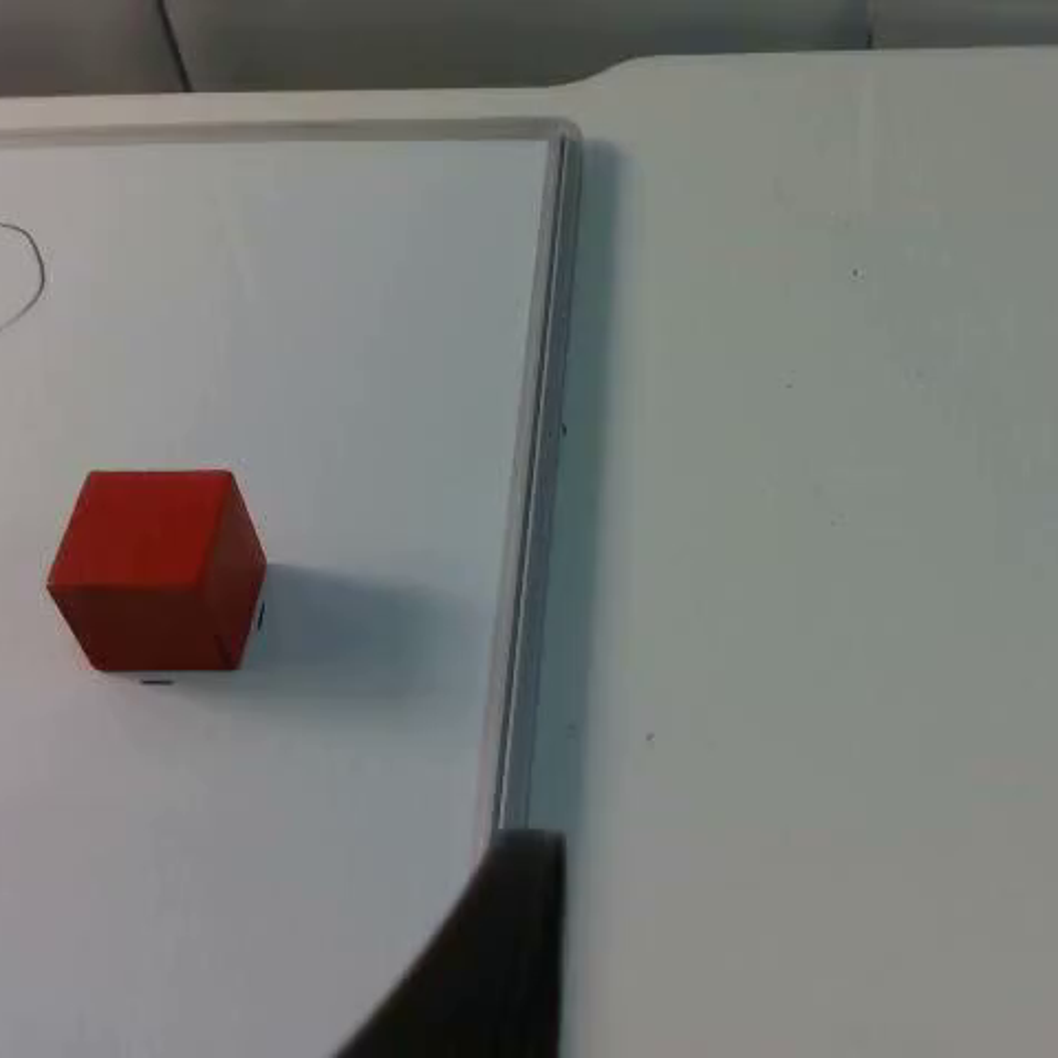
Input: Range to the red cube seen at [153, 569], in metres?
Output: Somewhere near 0.425 metres.
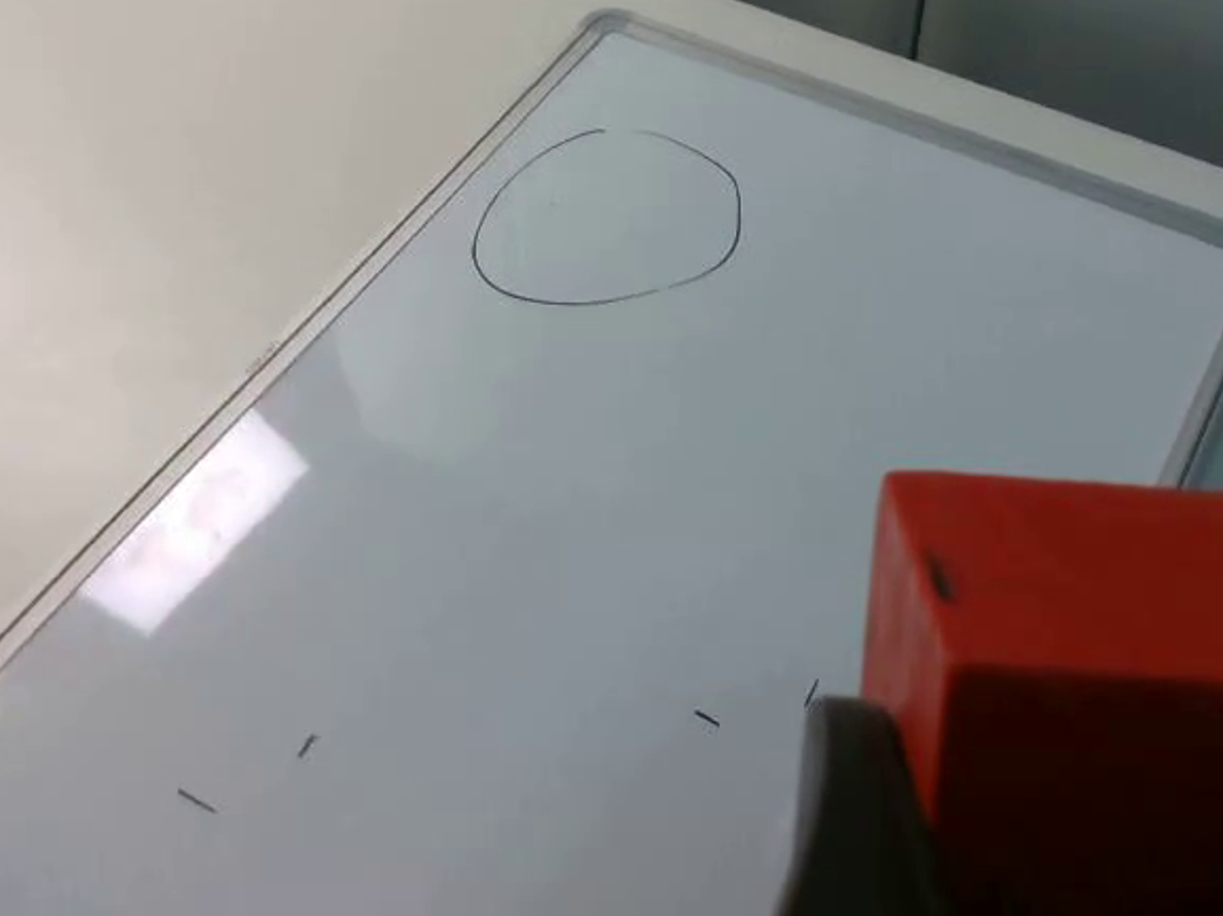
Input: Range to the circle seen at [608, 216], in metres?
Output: Somewhere near 0.643 metres.
